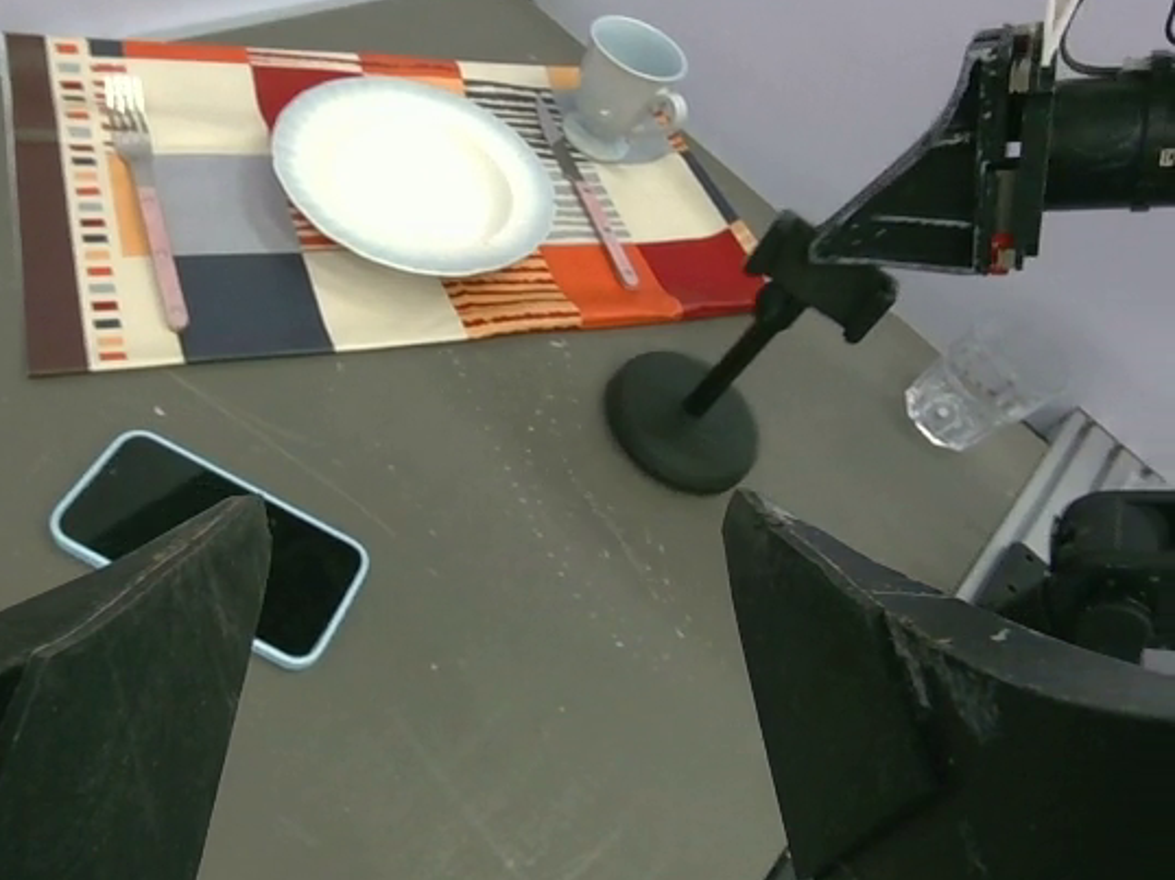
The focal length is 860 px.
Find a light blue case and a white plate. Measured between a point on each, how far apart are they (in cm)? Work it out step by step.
Light blue case: pixel (66, 544), depth: about 41.8 cm
White plate: pixel (400, 169), depth: about 63.9 cm
Gap in the image plane: about 28.4 cm
Depth gap = 63.9 - 41.8 = 22.1 cm
Distance = sqrt(gap in the image plane^2 + depth gap^2) = sqrt(28.4^2 + 22.1^2) = 36.0 cm
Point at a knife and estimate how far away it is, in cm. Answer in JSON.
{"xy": [555, 140], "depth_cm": 74.9}
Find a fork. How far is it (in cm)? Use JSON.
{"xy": [123, 97], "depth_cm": 61.0}
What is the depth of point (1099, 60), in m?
0.63
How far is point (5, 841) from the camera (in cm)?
7.2
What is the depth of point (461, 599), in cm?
47.6
